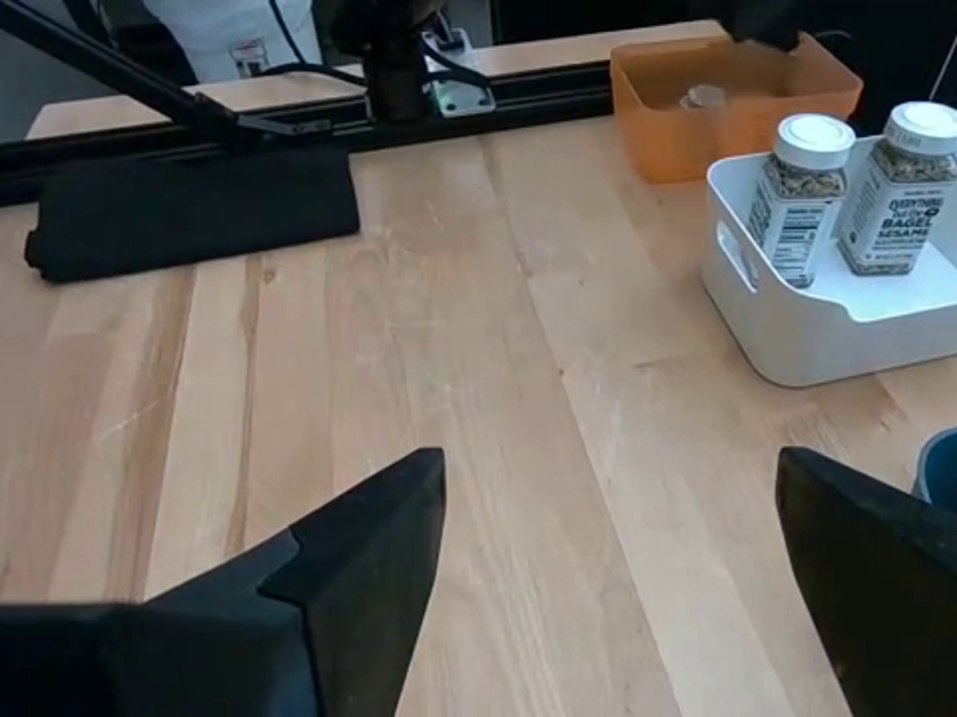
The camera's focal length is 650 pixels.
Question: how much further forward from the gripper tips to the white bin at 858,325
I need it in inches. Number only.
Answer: 9.5

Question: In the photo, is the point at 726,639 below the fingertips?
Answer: yes

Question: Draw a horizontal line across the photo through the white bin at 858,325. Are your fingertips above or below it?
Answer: below

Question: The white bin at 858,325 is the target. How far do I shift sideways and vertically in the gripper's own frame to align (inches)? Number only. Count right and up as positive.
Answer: (+6.2, -2.0)

